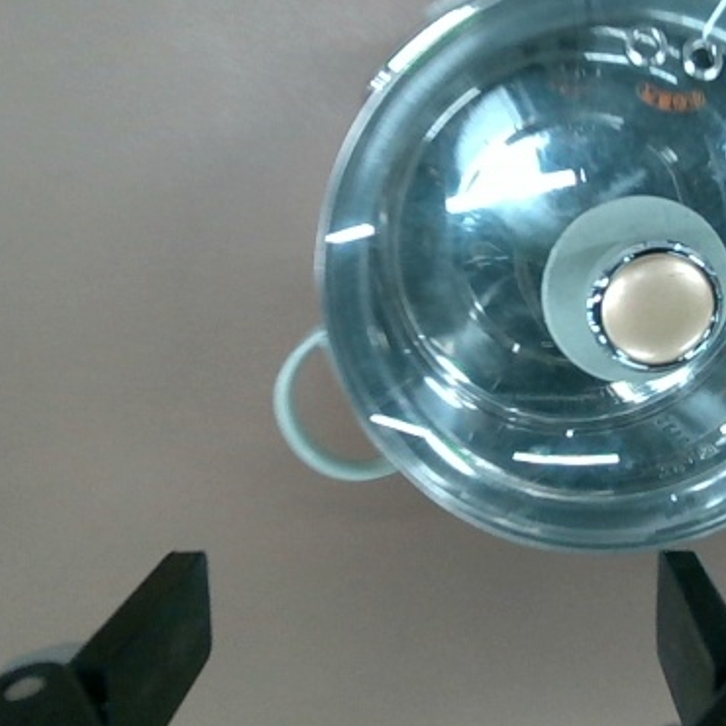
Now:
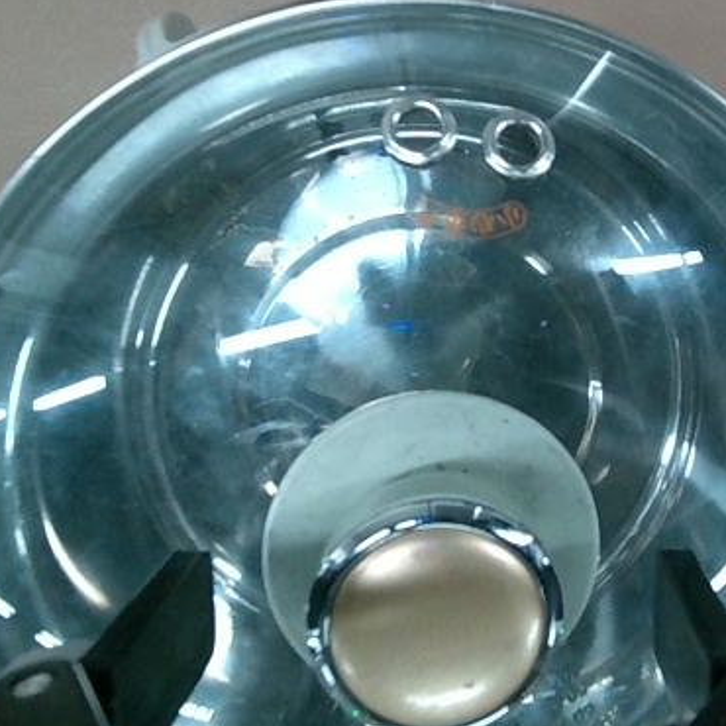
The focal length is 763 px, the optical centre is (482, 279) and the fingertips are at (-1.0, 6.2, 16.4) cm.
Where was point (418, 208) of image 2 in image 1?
[641, 92]
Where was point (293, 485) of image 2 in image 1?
[565, 243]
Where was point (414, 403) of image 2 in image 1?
[635, 201]
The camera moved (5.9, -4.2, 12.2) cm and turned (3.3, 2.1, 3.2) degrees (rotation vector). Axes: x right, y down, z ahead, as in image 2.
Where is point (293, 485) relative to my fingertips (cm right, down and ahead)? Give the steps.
Same point in image 1: (565, 243)
Lens distortion: small
Without the rotation = (565, 243) rotated by (-3.3, -2.1, -3.2) degrees = (536, 283)
Disparity in x = 536 - 293 = 243 px
Pixels from centre = 536 - 482 = 54 px
Depth = (focal length · move right - pixels from centre · move ahead) / disparity = (763 · 5.9 - 54 · 12.2) / 243 = (4501.7 - 658.8) / 243 = 3842.9 / 243 = 15.8 cm
Right of the camera = (x - centre x) · depth / focal length = (293 - 482) · 15.8 / 763 = -3.9 cm
Down from the camera = (y - centre y) · depth / focal length = (485 - 279) · 15.8 / 763 = 4.3 cm
From the fingertips = (right, down, depth) - fingertips = (-3.9, 4.3, 15.8) - (-1.0, 6.2, 16.4) = (-2.9, -1.9, -0.6) cm
Between the fingers? no
